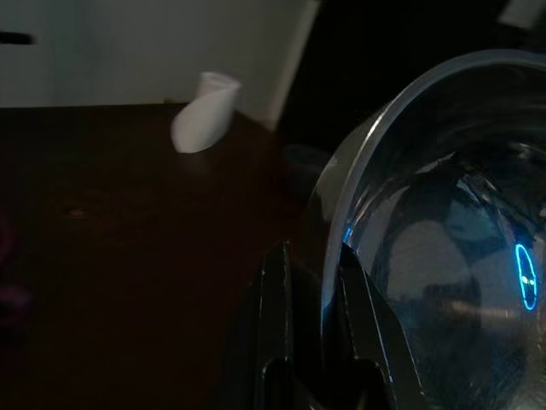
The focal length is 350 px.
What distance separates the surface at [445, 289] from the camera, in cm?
13.5
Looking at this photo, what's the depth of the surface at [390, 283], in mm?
130
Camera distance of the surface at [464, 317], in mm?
137
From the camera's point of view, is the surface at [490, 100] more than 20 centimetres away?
no
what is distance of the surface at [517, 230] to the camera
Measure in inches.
5.9
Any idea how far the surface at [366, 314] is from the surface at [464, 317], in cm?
9.0
